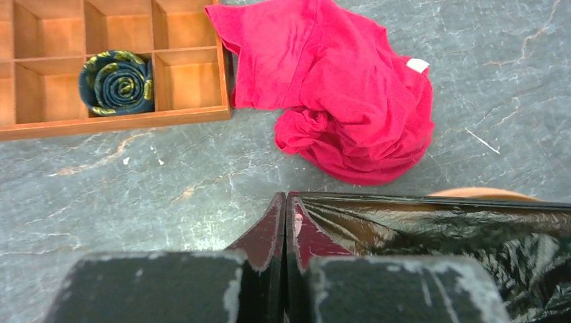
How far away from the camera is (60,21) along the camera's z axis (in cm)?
40.9

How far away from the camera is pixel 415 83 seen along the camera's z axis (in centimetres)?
41.1

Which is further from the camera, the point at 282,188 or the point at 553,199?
the point at 553,199

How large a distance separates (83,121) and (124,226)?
0.145 m

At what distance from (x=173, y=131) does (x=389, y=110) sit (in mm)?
302

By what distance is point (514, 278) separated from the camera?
20.4 cm

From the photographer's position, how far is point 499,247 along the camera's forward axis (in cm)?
19.8

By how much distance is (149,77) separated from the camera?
0.349m

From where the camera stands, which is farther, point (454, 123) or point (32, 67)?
point (454, 123)

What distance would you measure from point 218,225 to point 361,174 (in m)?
0.215

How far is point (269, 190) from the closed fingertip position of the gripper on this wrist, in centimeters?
27.1

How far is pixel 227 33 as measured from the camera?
386 millimetres

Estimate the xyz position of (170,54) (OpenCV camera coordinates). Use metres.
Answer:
(-0.160, -0.145, 0.386)

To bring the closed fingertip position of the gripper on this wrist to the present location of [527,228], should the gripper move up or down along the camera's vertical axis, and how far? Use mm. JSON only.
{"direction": "down", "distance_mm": 26}

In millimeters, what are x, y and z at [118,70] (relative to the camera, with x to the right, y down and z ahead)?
(-223, -120, 375)

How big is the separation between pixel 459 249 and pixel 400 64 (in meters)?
0.305

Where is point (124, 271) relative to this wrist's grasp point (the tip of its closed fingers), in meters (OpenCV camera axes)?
(-0.017, -0.006, -0.117)

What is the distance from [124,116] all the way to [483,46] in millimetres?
563

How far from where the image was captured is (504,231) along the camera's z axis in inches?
7.71

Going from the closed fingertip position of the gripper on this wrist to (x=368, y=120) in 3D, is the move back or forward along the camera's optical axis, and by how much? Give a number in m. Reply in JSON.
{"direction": "forward", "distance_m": 0.218}

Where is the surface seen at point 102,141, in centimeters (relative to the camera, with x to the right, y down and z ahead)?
(-26.2, -2.9, 40.2)

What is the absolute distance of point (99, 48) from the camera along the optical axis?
0.394 m

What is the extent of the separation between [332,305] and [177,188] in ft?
1.341

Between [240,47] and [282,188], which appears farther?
[282,188]

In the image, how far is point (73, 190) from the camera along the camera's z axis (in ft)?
1.282
